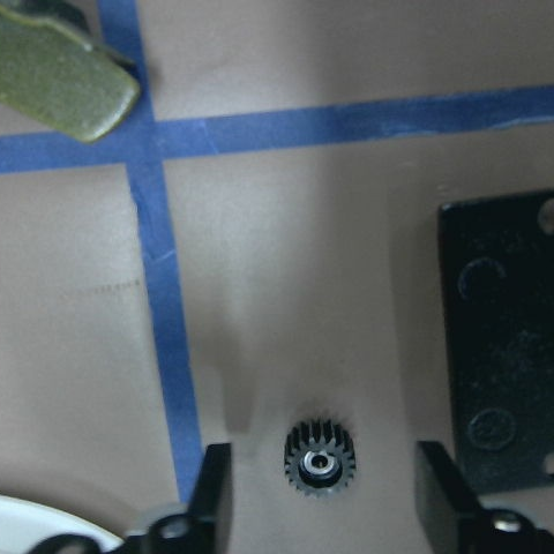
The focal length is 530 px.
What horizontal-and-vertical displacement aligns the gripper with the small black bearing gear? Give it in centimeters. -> 0.1 cm to the left, 0.4 cm up
